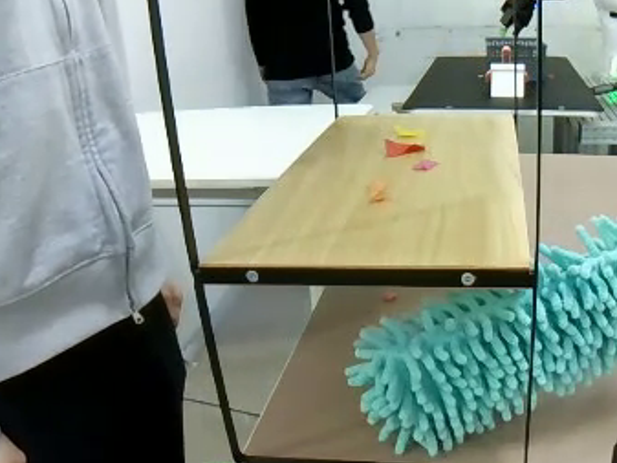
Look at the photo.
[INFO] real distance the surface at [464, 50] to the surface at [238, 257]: 323.7 centimetres
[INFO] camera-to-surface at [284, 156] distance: 117.8 centimetres
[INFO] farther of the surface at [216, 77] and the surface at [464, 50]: The surface at [464, 50]
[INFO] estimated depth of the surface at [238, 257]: 40.5 centimetres
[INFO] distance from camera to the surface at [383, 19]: 338.4 centimetres
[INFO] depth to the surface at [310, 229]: 42.9 centimetres
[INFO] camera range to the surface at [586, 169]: 99.9 centimetres
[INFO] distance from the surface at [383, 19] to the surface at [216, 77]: 114.5 centimetres
